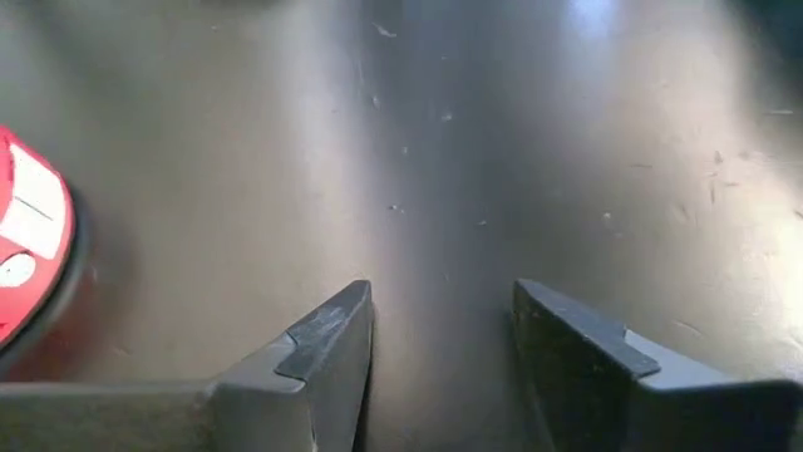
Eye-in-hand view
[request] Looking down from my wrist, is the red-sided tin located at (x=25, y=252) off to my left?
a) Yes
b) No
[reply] a
